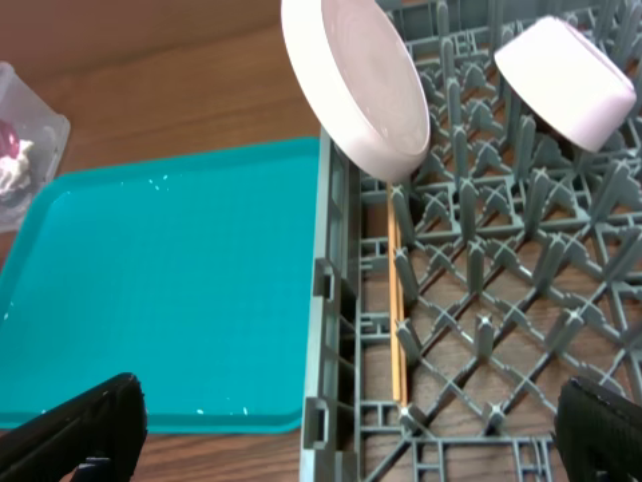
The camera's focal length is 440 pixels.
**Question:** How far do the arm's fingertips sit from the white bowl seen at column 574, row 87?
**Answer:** approx 12.4 inches

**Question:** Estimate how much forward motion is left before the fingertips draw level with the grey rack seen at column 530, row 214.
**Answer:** Roughly 10.3 inches ahead of the tips.

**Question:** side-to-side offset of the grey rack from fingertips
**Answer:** My estimate is 5.8 inches to the right.

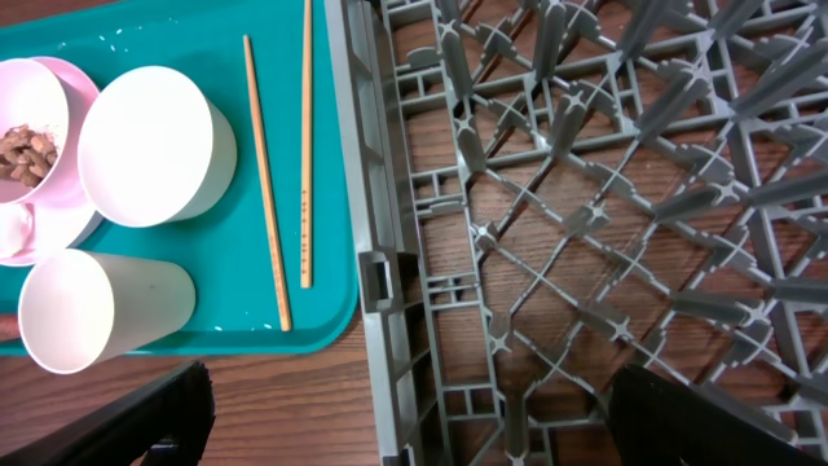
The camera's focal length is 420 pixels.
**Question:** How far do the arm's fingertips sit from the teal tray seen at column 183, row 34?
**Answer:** approx 15.6 inches

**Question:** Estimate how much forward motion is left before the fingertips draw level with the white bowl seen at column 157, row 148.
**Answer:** Roughly 10.5 inches ahead of the tips.

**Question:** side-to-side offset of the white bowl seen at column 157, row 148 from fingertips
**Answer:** My estimate is 8.3 inches to the left.

